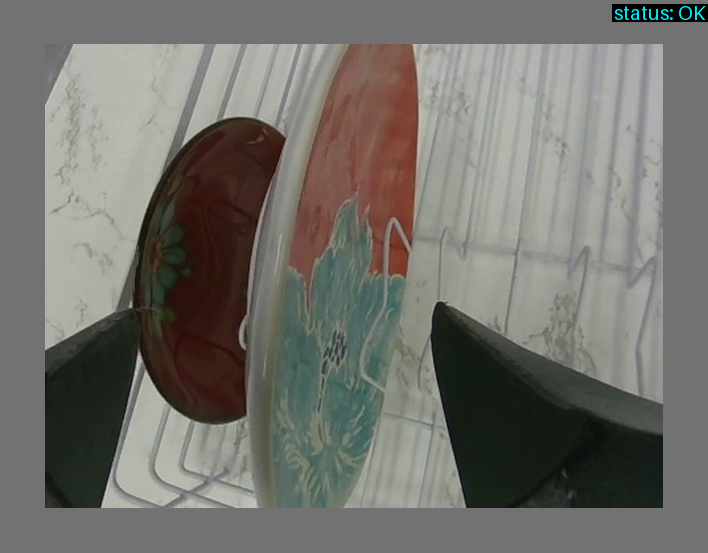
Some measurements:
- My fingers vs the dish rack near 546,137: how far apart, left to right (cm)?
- 17.6 cm to the right.
